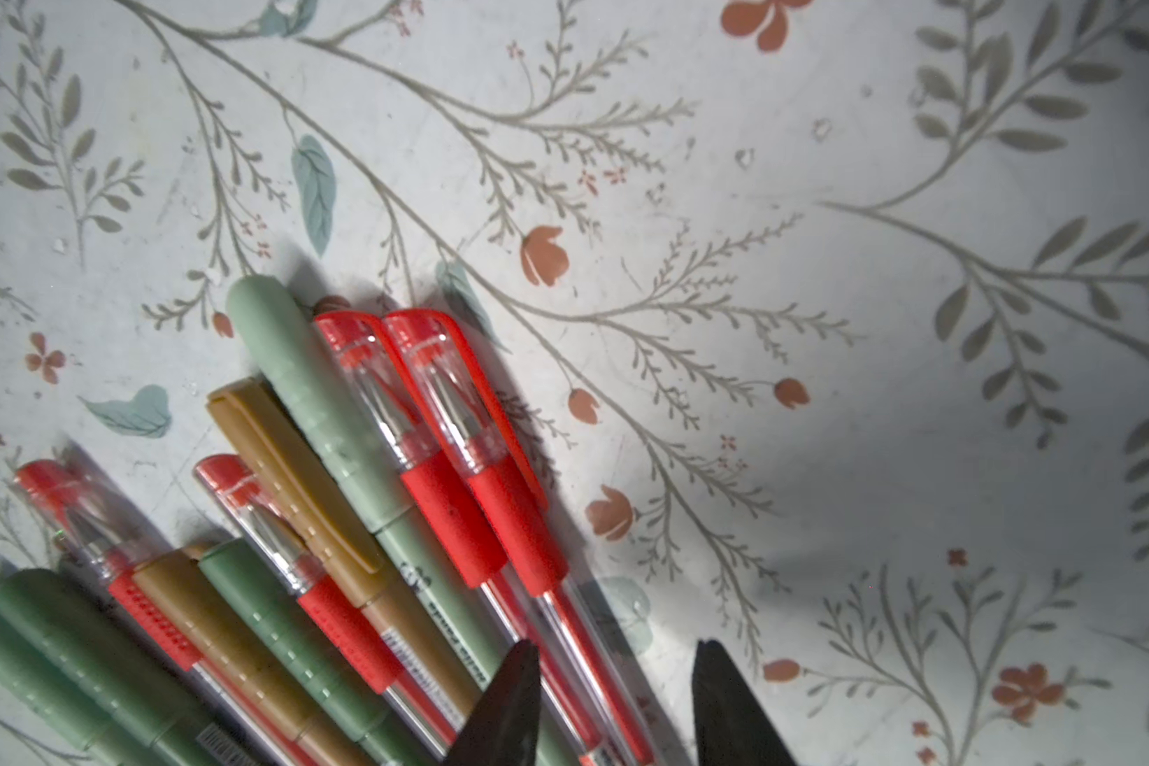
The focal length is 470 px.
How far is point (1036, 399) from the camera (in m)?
0.09
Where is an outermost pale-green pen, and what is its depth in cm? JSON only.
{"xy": [291, 355], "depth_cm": 10.2}
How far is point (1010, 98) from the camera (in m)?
0.08
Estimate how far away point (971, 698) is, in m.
0.10
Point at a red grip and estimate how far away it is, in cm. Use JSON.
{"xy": [338, 617], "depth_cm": 11.2}
